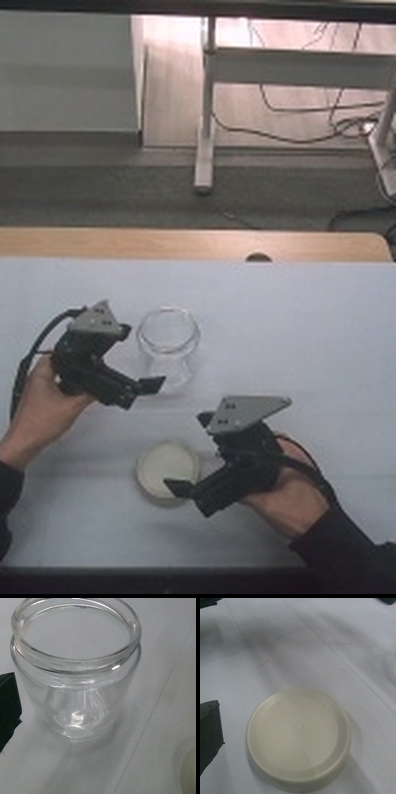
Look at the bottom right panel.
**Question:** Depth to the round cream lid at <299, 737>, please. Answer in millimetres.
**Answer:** roughly 134 millimetres

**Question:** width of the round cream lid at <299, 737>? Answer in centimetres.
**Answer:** roughly 8.0 centimetres

